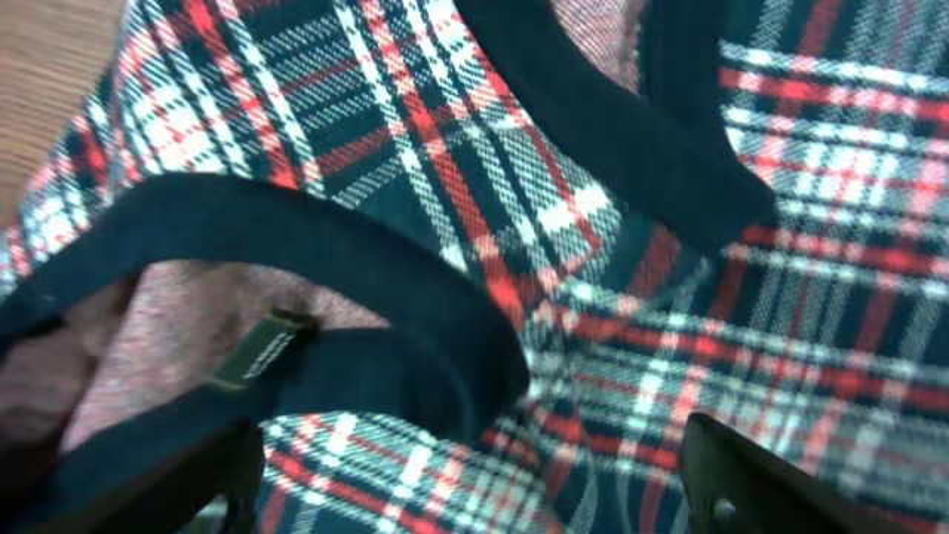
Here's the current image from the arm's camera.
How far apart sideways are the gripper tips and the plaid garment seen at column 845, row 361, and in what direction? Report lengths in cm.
Right: 11.0 centimetres.
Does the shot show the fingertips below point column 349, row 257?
Yes.
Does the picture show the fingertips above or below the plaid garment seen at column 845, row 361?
Below.
